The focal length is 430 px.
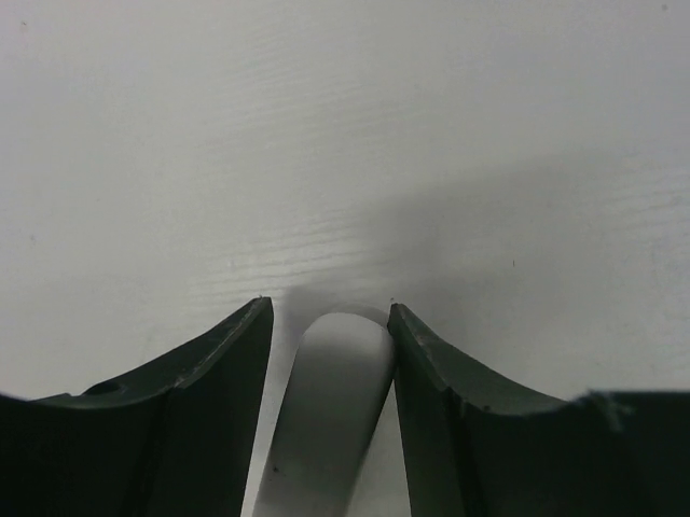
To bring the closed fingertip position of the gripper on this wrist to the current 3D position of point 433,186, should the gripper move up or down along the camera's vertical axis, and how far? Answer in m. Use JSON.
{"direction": "up", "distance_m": 0.046}

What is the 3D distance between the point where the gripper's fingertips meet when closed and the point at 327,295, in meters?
0.017

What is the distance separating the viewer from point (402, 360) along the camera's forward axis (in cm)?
11.0

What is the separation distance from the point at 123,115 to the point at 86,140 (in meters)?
0.020

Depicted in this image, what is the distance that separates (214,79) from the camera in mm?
172

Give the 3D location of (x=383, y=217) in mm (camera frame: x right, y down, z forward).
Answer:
(16, -18, 163)

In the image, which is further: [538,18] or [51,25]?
[51,25]

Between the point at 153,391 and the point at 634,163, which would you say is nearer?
the point at 153,391

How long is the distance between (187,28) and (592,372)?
0.208 m

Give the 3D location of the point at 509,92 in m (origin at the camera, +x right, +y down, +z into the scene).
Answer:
(0.062, -0.064, 0.157)

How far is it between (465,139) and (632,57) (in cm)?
6.5

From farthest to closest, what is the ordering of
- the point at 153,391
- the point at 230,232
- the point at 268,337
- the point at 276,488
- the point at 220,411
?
the point at 230,232
the point at 268,337
the point at 276,488
the point at 220,411
the point at 153,391

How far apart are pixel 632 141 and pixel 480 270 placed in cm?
7.1

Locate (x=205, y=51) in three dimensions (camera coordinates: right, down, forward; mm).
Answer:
(-56, -87, 173)

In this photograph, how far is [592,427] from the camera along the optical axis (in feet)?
0.107

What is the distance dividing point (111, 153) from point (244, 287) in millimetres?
81

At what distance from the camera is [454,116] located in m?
0.160

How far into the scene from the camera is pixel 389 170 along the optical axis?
163mm

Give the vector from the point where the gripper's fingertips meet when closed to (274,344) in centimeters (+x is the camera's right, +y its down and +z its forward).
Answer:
(-2.2, 1.5, 1.9)

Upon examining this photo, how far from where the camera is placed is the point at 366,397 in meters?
0.116

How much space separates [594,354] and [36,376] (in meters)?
0.228

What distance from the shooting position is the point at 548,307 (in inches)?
6.11

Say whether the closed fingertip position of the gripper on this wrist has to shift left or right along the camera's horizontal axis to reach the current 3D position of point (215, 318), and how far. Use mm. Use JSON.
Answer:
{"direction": "left", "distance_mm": 47}

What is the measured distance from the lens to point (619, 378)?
0.498ft

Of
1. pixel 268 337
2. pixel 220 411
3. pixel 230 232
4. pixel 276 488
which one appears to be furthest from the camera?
pixel 230 232

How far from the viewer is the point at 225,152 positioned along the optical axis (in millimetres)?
172
